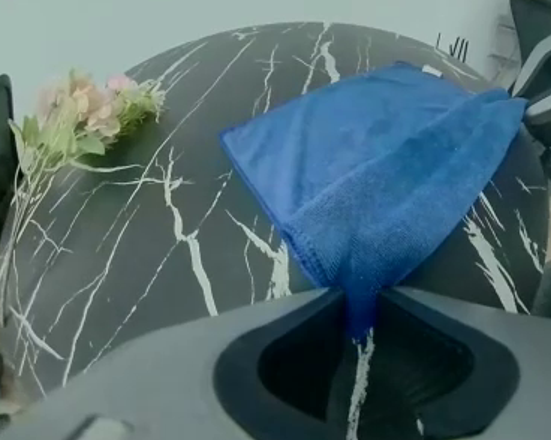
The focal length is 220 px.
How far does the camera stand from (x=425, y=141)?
139 millimetres

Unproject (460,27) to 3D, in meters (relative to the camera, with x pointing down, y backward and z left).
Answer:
(-1.020, -0.644, -0.903)

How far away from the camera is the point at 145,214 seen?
0.629 ft

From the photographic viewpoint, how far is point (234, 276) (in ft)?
0.478

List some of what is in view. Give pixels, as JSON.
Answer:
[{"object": "towel", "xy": [382, 159]}]

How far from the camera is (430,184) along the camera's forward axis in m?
0.124

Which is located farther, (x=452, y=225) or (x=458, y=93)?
(x=458, y=93)

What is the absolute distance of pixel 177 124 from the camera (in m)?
0.261

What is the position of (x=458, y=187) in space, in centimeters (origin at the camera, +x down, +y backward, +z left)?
(-1.9, -12.1, -12.5)

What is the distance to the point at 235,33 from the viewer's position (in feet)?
1.586

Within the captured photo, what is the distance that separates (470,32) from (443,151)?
4.629 feet

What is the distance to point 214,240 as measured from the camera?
0.163m

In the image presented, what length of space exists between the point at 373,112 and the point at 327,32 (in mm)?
370

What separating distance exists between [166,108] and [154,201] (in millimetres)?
169

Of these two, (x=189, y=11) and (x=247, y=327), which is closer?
(x=247, y=327)

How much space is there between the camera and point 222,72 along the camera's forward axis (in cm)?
32.9

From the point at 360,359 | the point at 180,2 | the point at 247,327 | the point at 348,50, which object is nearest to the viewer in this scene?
the point at 247,327

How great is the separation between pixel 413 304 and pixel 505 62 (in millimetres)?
1668
